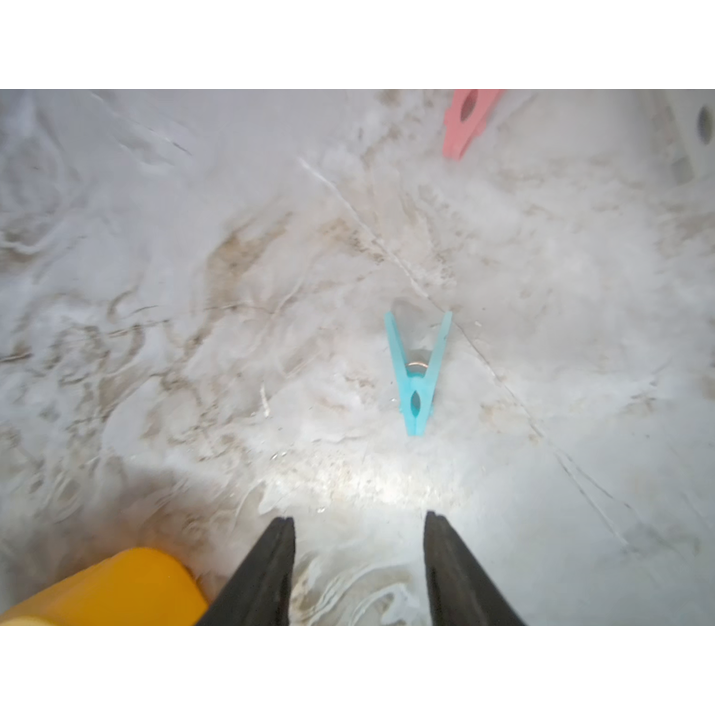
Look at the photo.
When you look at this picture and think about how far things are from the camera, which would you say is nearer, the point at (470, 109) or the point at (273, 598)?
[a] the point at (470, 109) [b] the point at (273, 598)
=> [b]
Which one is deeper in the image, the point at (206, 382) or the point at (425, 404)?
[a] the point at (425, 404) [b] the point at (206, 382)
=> [b]
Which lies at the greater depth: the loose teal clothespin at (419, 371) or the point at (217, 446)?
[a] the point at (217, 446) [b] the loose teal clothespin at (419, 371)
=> [a]
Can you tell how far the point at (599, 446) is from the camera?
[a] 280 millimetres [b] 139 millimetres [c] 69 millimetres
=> [b]
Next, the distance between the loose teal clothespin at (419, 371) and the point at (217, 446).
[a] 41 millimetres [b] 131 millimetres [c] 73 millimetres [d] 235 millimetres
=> [b]
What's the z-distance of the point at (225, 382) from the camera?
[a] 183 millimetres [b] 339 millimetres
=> [a]
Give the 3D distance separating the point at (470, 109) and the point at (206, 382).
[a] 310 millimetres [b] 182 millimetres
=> [b]
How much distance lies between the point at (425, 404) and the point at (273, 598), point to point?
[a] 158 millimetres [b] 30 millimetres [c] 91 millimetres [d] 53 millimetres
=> [c]
